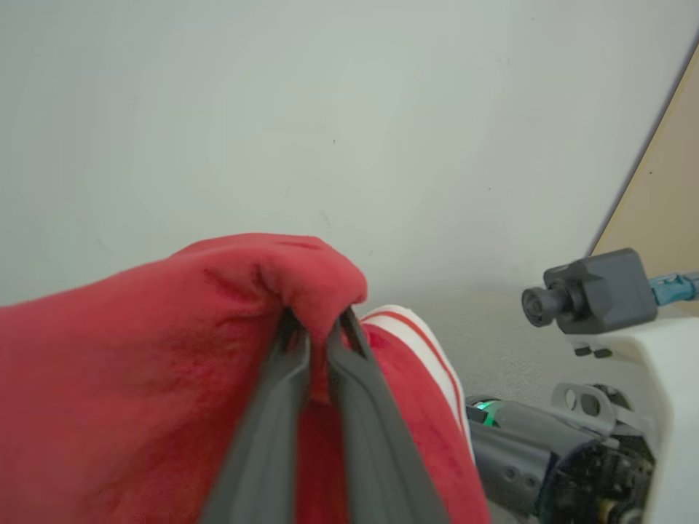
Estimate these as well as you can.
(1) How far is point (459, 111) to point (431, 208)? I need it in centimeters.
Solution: 23.4 cm
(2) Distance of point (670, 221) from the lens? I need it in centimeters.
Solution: 143.6 cm
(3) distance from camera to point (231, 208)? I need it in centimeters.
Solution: 64.9 cm
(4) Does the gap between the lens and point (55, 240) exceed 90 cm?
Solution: No
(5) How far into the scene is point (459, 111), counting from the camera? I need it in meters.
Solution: 0.873 m
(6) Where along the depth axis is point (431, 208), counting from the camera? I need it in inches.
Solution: 37.7 in
